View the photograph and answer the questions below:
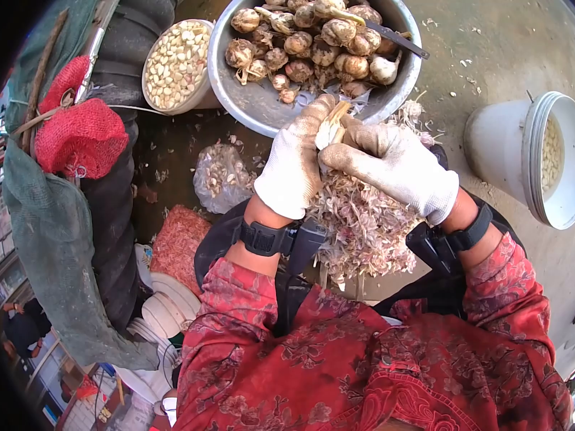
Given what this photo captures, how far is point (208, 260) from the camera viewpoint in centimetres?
30.9

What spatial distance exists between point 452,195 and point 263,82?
360mm

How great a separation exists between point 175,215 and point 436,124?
3.123 feet

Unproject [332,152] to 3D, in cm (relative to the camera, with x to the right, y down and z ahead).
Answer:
(3.8, -5.6, 18.6)

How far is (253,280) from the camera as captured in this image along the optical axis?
25.3cm

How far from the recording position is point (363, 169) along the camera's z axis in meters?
0.183

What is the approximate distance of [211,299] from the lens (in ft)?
0.834

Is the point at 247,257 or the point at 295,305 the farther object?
the point at 295,305

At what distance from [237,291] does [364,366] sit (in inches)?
6.76

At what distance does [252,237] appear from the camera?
24.0cm

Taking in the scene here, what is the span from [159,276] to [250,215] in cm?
64.8

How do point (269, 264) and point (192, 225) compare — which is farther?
point (192, 225)

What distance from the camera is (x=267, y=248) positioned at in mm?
242

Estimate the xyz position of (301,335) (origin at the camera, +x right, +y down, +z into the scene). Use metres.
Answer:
(0.015, 0.156, 0.257)

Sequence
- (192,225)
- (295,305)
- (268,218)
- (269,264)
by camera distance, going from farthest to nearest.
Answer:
(192,225) → (295,305) → (269,264) → (268,218)

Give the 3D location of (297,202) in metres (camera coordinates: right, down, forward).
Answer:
(0.010, -0.014, 0.230)

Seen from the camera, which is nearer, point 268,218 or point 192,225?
point 268,218

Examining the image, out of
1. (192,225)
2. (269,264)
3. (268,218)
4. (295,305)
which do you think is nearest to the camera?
(268,218)

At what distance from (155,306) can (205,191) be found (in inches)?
17.62

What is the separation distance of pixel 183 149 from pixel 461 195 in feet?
2.819

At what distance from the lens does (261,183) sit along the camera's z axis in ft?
0.722

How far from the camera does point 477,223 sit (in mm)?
159

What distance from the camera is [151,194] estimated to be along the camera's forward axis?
863mm
